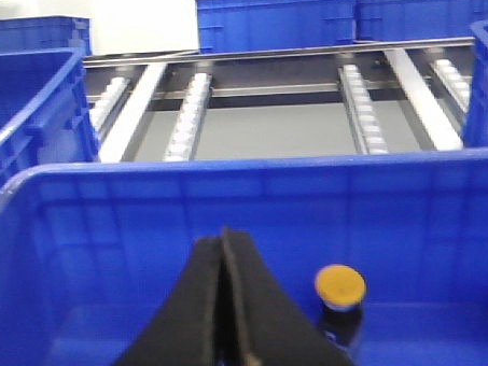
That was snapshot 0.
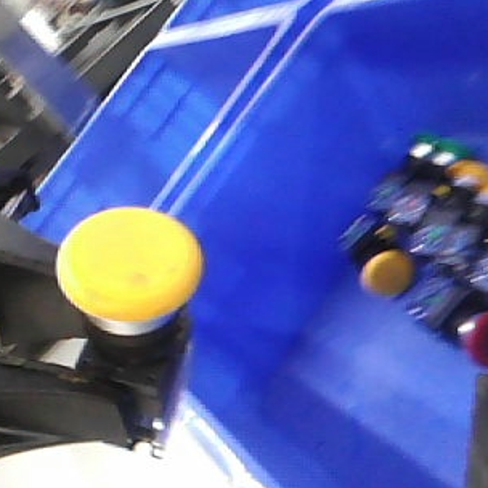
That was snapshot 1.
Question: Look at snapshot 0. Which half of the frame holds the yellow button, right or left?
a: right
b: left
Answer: a

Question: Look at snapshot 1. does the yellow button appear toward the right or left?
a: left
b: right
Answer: a

